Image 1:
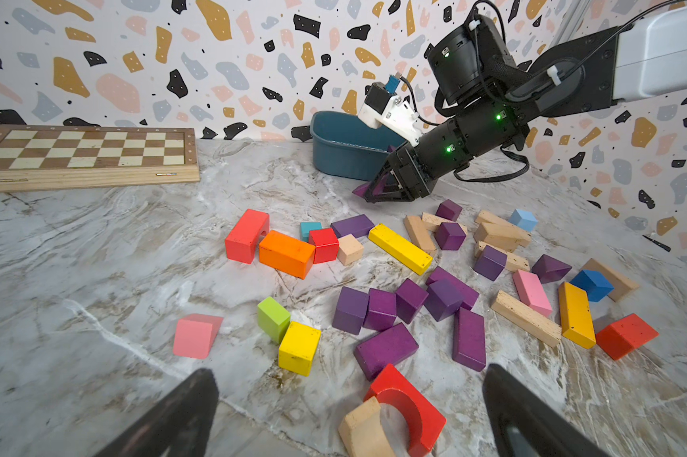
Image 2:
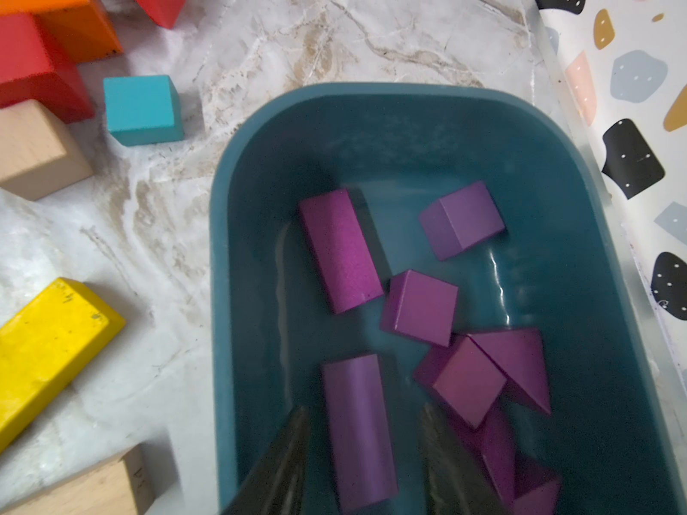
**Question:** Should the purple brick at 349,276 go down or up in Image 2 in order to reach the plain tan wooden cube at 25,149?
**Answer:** up

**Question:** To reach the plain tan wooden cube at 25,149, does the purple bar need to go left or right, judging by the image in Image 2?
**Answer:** left

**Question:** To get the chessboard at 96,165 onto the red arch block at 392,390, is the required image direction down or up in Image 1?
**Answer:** down

